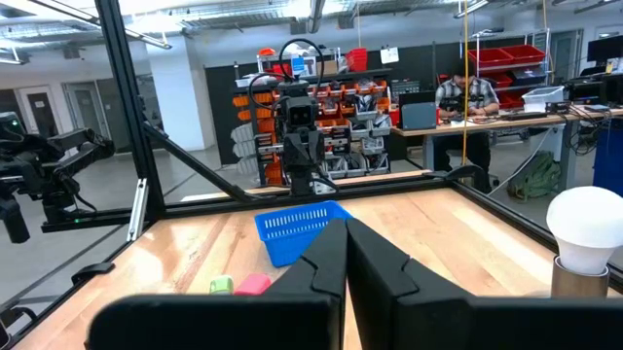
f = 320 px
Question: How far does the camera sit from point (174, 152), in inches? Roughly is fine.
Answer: 30

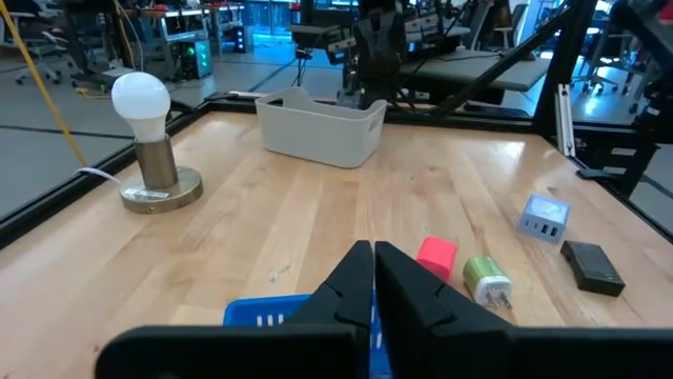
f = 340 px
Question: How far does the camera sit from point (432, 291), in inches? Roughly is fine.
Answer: 3

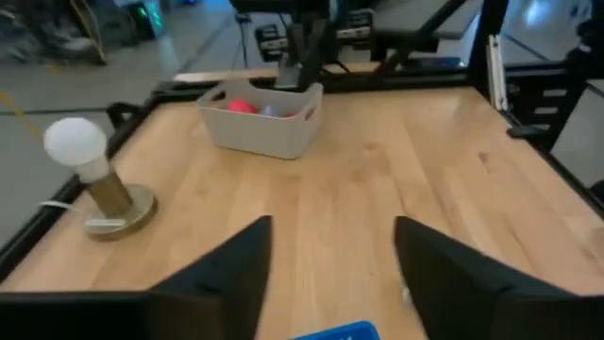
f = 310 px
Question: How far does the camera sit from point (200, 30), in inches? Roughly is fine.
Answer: 180

